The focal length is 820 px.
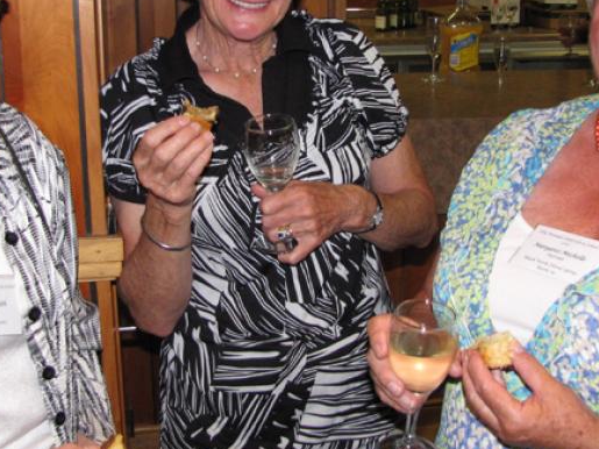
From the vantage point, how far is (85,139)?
2075mm

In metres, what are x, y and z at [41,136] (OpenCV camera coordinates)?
(-0.57, -0.19, 1.81)

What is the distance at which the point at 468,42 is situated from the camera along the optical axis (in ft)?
16.5

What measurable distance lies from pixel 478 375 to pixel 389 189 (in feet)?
2.98

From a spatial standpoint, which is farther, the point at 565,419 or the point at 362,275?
the point at 362,275

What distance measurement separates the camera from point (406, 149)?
2.26 m

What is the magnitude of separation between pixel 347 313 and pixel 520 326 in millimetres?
532

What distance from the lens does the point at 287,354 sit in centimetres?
203

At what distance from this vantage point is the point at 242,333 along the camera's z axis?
201cm

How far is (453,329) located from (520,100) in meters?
2.82

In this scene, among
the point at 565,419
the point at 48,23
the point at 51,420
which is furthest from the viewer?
the point at 48,23

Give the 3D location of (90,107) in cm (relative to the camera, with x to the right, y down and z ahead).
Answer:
(-53, -29, 205)

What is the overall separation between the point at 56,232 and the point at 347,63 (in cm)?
90

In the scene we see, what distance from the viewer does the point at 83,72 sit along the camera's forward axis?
203 cm

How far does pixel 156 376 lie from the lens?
3861 mm

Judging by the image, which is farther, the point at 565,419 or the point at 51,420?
the point at 51,420

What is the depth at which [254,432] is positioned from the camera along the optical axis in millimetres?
2038

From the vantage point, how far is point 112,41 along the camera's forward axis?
3.68 meters

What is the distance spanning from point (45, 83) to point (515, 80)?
3338mm

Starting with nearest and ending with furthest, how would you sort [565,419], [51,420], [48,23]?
1. [565,419]
2. [51,420]
3. [48,23]

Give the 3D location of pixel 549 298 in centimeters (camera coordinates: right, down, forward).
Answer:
(48, 14, 160)

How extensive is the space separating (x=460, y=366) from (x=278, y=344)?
21.7 inches

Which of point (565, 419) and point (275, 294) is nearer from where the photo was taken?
point (565, 419)
